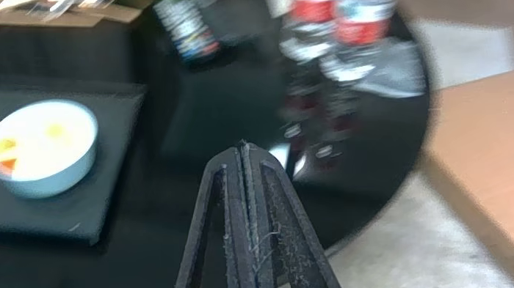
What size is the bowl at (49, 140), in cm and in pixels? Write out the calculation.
Physical size: about 13.2 cm
Edge pixels: (5, 185), (84, 106)
Size in the image = sqrt((84 - 5)^2 + (185 - 106)^2) = 112 px
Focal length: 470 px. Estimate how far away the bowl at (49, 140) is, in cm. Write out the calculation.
Distance = focal length * physical size / size in the image = 470 * 13.2 / 112 = 55.4 cm
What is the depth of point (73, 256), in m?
0.482
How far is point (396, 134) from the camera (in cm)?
60.0
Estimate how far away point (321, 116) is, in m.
0.624
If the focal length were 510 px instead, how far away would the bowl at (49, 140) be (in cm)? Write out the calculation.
Distance = focal length * physical size / size in the image = 510 * 13.2 / 112 = 60.1 cm
